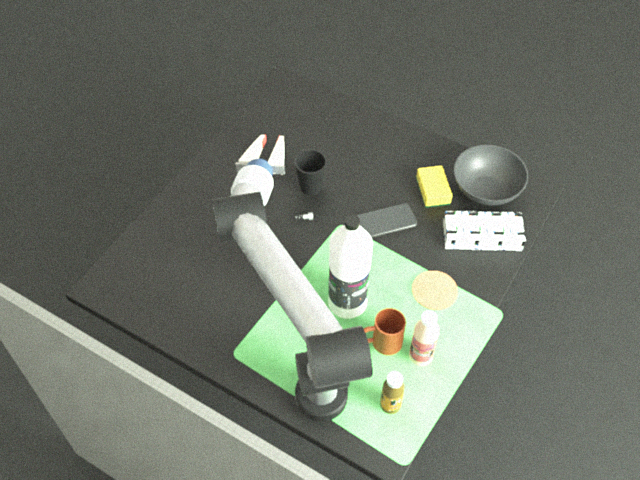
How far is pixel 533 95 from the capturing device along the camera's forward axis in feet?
10.218

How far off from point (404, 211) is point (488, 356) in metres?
0.710

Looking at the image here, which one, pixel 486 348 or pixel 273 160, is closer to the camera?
pixel 273 160

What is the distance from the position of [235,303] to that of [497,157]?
0.766 metres

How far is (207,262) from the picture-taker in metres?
1.906

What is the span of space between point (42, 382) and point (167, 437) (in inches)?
16.82

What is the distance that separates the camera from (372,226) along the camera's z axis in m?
1.958

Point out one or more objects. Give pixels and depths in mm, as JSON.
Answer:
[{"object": "bottle", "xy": [392, 393], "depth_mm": 1611}, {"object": "sponge", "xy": [433, 186], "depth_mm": 1996}]

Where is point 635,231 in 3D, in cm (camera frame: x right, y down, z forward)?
(107.2, -2.9, 273.9)

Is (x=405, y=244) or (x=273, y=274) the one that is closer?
(x=273, y=274)

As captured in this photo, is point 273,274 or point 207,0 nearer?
point 273,274

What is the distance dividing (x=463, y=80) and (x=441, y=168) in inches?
48.92

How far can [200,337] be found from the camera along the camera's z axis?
1.790 metres

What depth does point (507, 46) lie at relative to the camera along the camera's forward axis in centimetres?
327.6

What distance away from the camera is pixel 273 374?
1738mm

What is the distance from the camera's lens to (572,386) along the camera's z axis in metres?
2.406

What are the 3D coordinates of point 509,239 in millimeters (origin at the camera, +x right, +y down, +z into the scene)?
(446, -1, 1898)

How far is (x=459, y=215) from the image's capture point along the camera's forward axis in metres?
1.939
